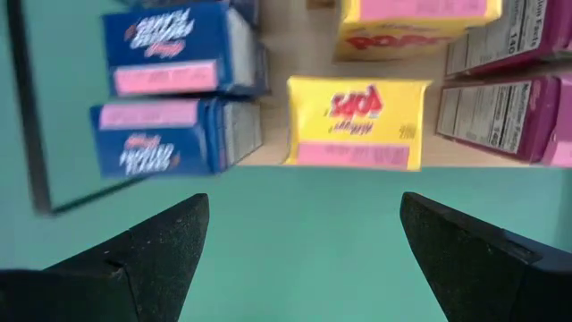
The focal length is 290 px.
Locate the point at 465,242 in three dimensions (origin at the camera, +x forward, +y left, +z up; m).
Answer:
(0.073, -0.046, -0.021)

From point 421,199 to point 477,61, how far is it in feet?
0.482

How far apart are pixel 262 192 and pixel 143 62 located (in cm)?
20.5

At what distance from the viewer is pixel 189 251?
89 millimetres

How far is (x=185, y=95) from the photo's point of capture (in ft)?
0.520

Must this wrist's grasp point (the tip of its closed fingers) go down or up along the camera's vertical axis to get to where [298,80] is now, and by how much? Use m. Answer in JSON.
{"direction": "up", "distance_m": 0.059}

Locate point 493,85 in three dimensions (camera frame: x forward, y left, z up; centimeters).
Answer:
(16.9, -12.4, 4.5)

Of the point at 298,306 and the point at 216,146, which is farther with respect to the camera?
the point at 298,306

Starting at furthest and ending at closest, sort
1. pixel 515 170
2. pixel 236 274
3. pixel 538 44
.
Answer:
pixel 236 274 > pixel 515 170 > pixel 538 44

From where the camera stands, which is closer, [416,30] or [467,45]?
[416,30]

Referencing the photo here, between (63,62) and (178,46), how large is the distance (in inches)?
11.13

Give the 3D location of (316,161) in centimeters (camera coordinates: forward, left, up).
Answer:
(14.7, -1.7, 0.0)

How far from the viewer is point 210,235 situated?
0.347m

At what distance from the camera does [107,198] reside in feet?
1.170

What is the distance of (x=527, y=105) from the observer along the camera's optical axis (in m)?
0.140

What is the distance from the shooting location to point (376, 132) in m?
0.142

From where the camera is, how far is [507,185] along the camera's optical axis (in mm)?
288

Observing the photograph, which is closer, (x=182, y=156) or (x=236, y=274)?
(x=182, y=156)

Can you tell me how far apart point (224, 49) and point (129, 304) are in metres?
0.125

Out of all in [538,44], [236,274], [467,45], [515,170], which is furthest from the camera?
[236,274]

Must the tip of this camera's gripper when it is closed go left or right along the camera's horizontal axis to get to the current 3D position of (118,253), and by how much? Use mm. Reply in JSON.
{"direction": "left", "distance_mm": 47}

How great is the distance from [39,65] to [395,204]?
0.443 meters

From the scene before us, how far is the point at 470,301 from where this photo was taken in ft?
0.239

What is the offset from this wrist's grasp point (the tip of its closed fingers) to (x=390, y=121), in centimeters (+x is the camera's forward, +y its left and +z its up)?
(3.2, -4.1, 3.9)

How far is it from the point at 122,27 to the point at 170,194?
229 mm

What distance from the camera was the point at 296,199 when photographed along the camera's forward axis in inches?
12.84

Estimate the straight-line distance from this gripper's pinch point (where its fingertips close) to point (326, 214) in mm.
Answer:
222
